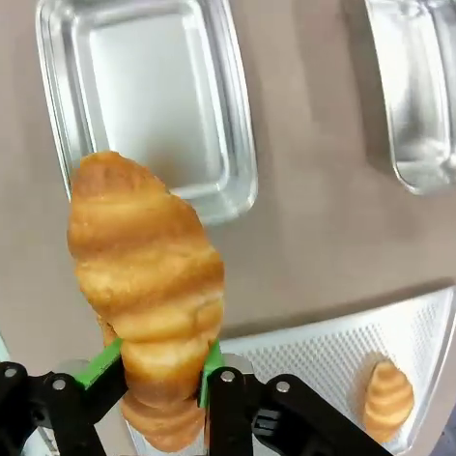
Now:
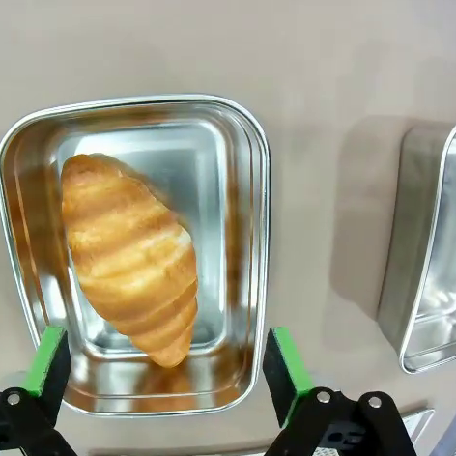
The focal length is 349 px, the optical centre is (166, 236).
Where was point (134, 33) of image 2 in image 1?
out of view
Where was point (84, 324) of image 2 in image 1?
hidden
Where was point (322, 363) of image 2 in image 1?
[330, 210]
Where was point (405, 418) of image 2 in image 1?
[433, 294]
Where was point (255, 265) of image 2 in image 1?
[236, 70]
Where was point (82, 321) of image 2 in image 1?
hidden
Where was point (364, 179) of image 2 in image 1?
[321, 33]
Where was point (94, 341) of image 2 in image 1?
hidden
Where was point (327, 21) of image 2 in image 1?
out of view
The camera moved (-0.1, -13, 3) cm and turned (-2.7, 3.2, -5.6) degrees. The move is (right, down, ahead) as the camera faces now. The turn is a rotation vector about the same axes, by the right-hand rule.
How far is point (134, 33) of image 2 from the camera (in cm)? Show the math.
Same point in image 1: out of view, so can't triangulate
Depth by eye ~ 17.9 cm
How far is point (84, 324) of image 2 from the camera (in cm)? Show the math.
Same point in image 1: hidden, so can't triangulate
Depth by eye ~ 23.8 cm
